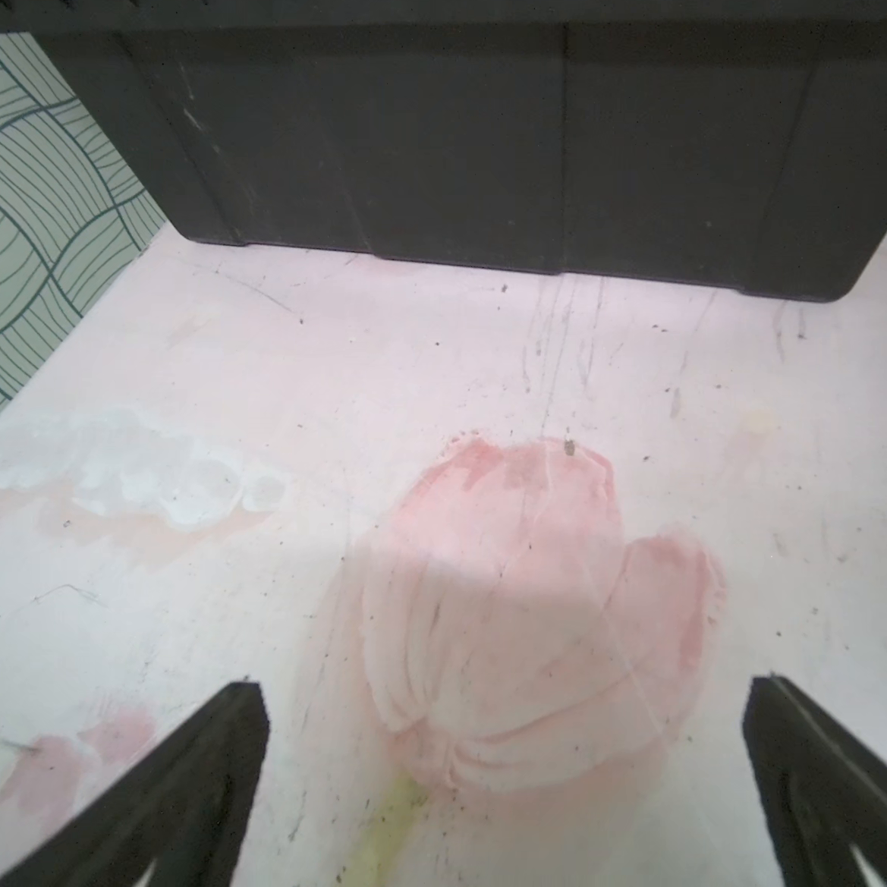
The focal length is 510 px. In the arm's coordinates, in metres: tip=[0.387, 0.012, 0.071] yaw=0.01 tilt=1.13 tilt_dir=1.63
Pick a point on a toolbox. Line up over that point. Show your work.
Toolbox: at (495, 134)
Going straight down, the gripper lands at: (530, 752)
Gap right in the image ≈ -0.001 m
Gap up in the image ≈ 0.169 m
Image right, in the arm's axes = (cos(yaw), sin(yaw)) = (cos(0.01), sin(0.01)) = (1.000, 0.010)
Image up, in the arm's axes = (-sin(yaw), cos(yaw)) = (-0.010, 1.000)
Move = gap right · image right + gap up · image up = -0.001 · (1.000, 0.010) + 0.169 · (-0.010, 1.000) = (-0.003, 0.169) m
Target = tip + move = (0.387, 0.012) + (-0.003, 0.169) = (0.384, 0.181) m
Length of the move = √((-0.003)² + 0.169²) = 0.169 m
Already lined up (within 0.02 m)? 0.169 ≥ 0.02, so no
